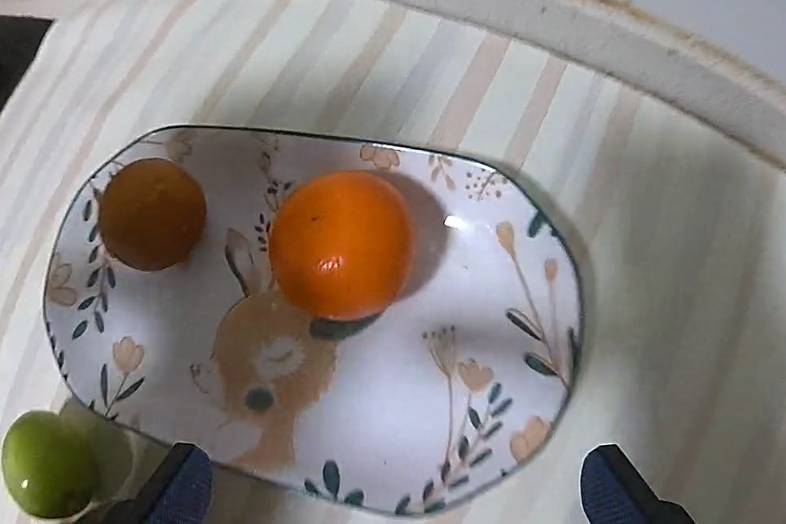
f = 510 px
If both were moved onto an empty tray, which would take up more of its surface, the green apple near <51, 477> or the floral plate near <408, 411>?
The floral plate.
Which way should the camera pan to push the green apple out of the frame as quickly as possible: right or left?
Right.
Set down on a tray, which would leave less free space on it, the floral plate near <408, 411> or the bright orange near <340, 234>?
The floral plate.
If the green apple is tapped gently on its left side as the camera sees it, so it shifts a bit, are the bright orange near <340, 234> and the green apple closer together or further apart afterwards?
Closer together.
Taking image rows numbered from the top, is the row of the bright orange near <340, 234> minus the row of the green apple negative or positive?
Negative.
